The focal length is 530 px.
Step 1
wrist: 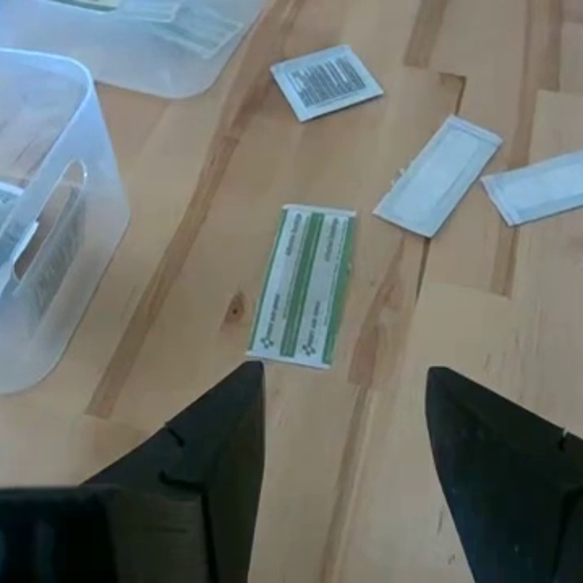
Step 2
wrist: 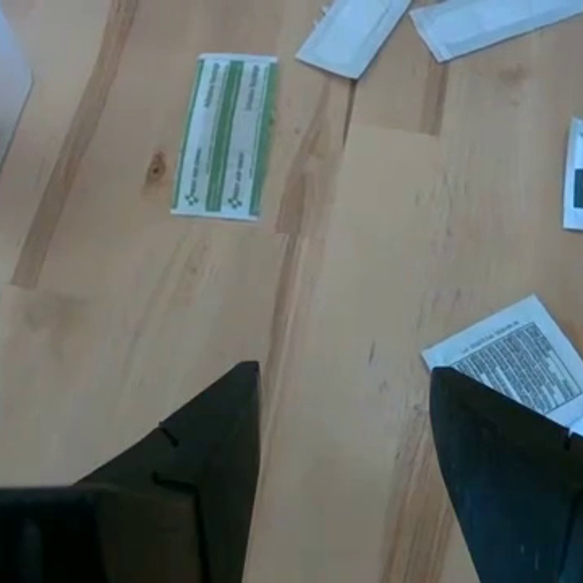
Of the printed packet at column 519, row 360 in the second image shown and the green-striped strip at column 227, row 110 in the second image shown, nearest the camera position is the printed packet.
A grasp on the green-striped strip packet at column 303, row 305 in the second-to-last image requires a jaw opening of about 40 mm.
